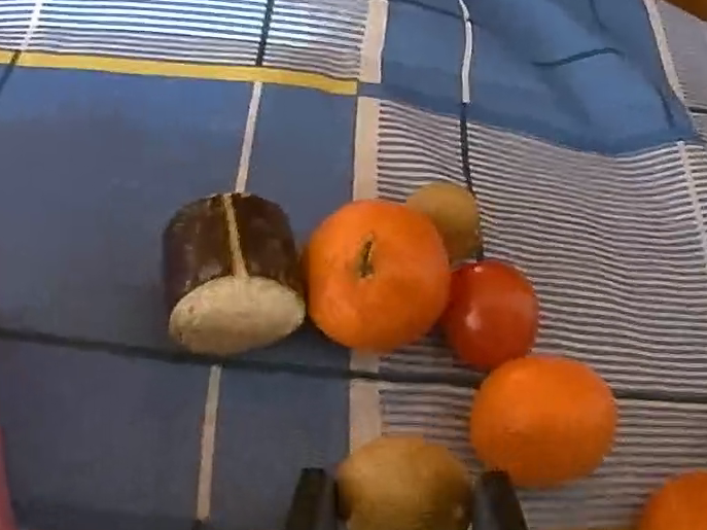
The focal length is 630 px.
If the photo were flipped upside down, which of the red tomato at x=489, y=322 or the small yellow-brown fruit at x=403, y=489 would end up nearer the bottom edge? The red tomato.
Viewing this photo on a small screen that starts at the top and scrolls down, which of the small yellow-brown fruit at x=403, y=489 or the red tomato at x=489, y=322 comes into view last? The small yellow-brown fruit.
